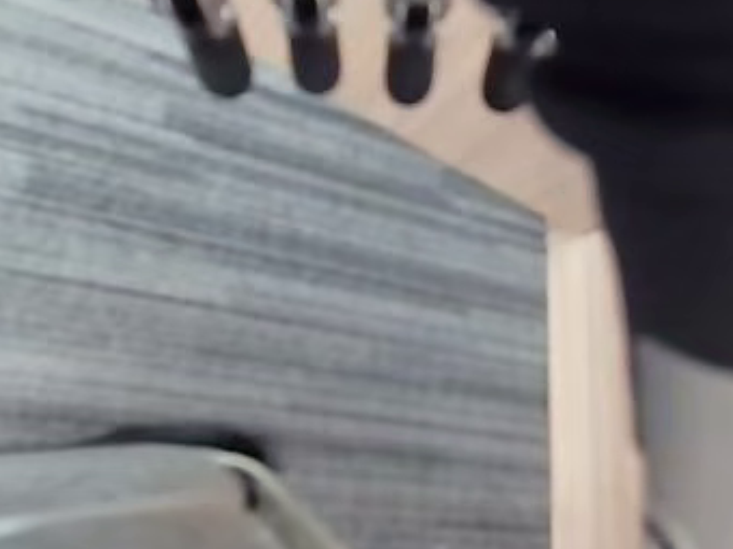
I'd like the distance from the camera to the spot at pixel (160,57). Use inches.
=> Maybe 19.8 inches.
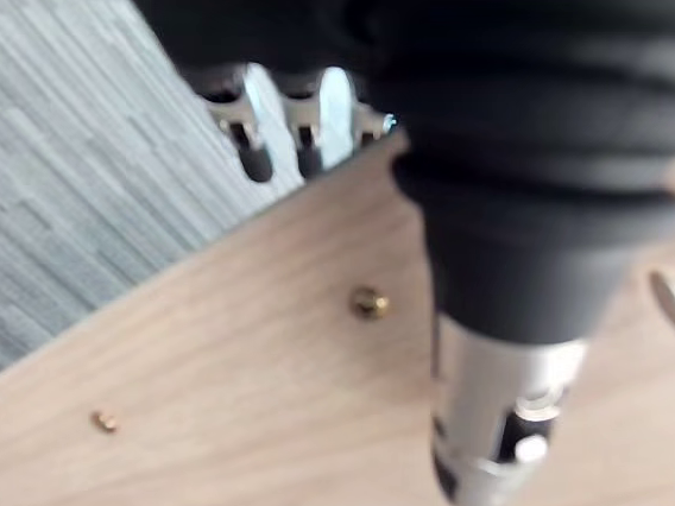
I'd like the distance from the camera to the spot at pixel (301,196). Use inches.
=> Maybe 3.4 inches.
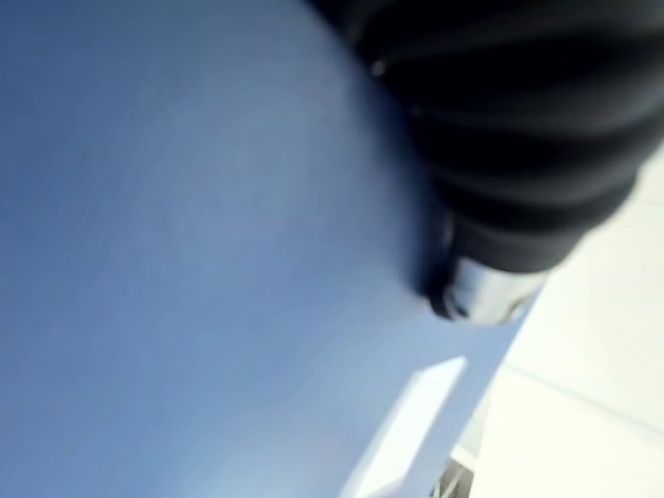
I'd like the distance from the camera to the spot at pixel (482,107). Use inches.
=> Maybe 1.6 inches.
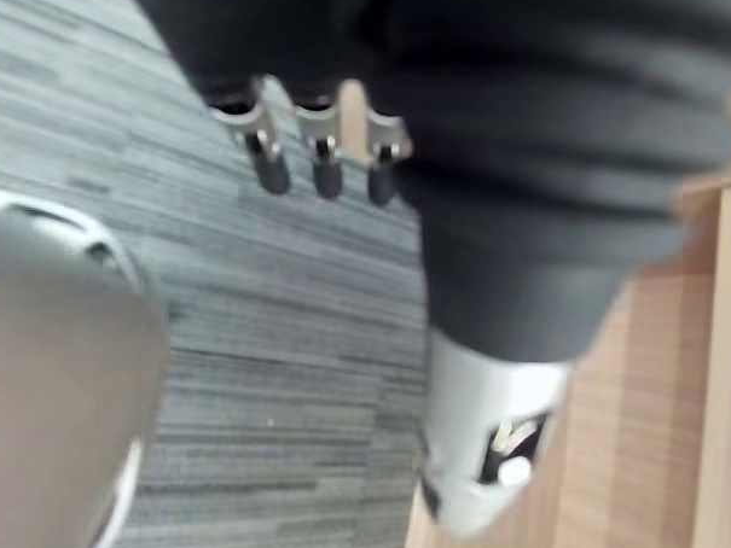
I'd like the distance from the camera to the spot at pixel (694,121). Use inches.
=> Maybe 1.8 inches.
